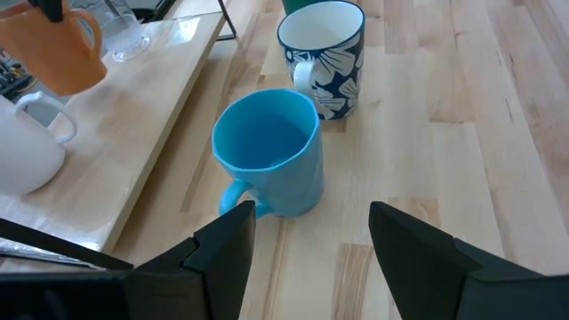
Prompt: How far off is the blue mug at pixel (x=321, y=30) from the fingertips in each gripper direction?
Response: right: 26mm, up: 84mm, forward: 241mm

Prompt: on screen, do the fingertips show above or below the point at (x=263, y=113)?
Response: below

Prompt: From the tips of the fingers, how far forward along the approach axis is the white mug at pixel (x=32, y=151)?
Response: 186mm

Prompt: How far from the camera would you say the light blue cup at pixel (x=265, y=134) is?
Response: 285mm

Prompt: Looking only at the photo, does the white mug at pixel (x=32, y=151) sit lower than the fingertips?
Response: no

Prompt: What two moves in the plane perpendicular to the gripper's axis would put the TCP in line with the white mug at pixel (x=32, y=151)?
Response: left: 277mm, down: 35mm

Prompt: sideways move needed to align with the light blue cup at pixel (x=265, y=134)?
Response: left: 32mm

